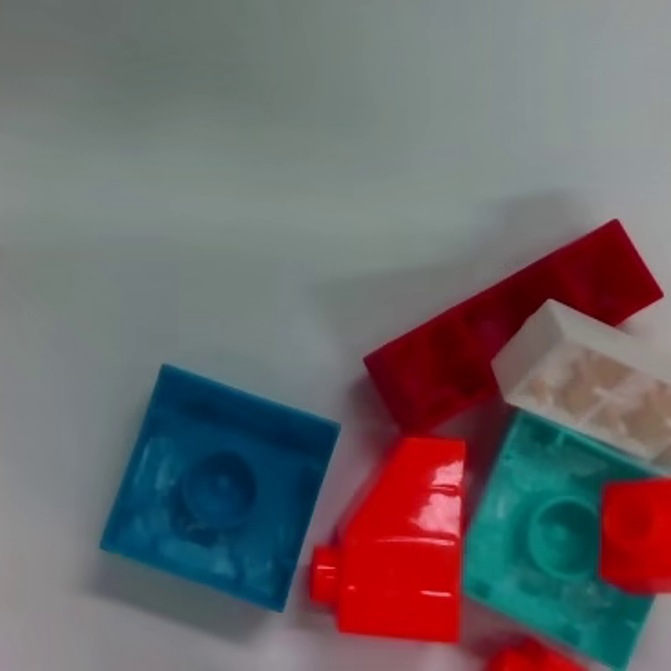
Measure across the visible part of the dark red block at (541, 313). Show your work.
Physical size ≈ 4.9 cm
Endpoints: (384, 402), (640, 259)
Size in pixels = sqrt((640 - 384)^2 + (402 - 259)^2) = 293 px
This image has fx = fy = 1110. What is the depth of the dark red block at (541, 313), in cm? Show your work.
Distance from the camera = focal length * physical size / size in pixels = 1110 * 4.9 / 293 = 18.6 cm
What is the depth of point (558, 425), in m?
0.182
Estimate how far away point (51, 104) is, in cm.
20.0
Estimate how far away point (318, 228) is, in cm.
19.7
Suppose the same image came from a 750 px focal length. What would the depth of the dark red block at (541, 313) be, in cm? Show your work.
Distance from the camera = focal length * physical size / size in pixels = 750 * 4.9 / 293 = 12.5 cm
